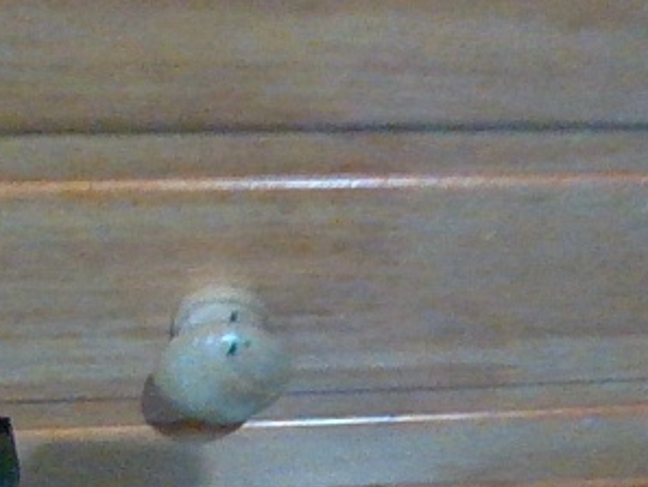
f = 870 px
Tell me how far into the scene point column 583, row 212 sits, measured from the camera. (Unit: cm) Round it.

Around 15 cm.

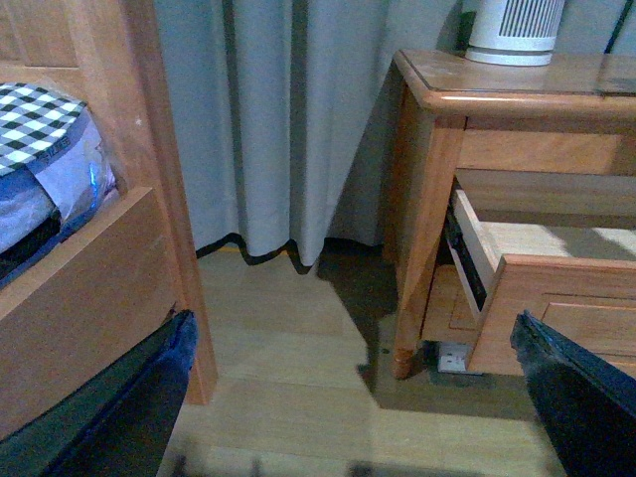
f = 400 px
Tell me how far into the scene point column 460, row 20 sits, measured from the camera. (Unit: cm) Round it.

Around 71 cm.

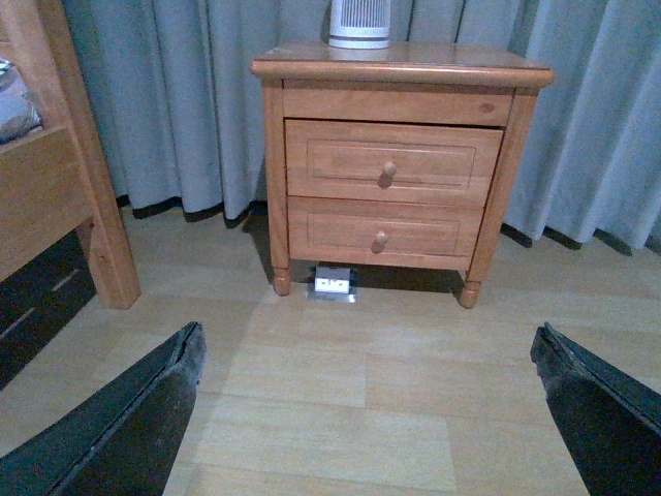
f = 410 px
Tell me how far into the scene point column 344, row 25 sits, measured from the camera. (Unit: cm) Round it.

Around 73 cm.

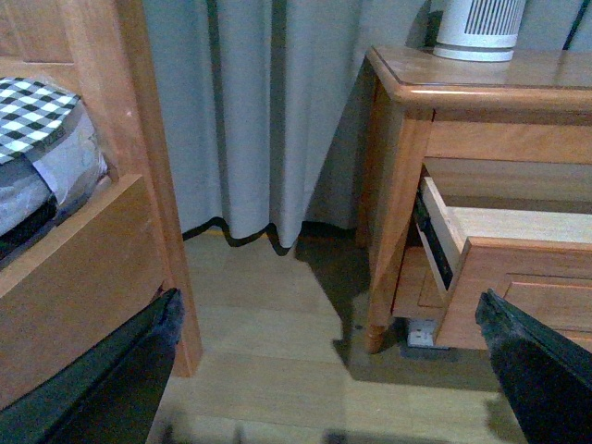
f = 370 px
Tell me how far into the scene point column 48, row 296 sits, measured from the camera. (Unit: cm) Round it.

Around 30 cm.

